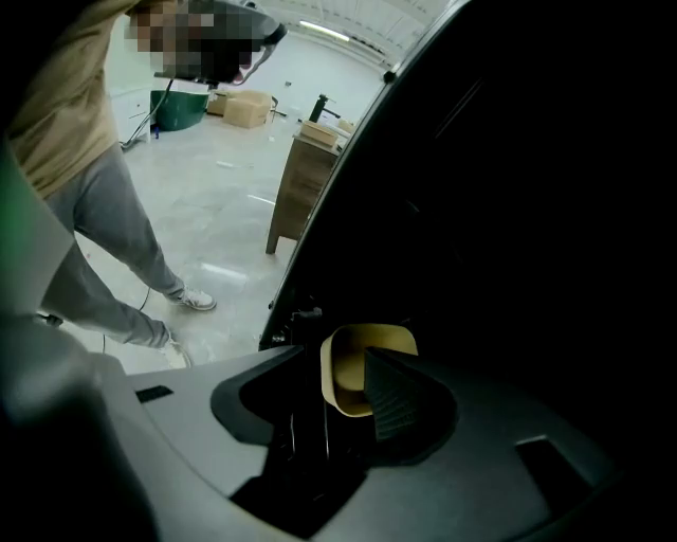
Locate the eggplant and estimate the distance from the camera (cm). Not in view
How far off is the point at x=274, y=176 from whoever took this picture? About 158.2 cm
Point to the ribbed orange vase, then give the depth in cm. No ribbed orange vase in this image
Find a wooden stand and give the pixel. x=307, y=180
camera to the point at x=232, y=187 distance pls About 121.4 cm
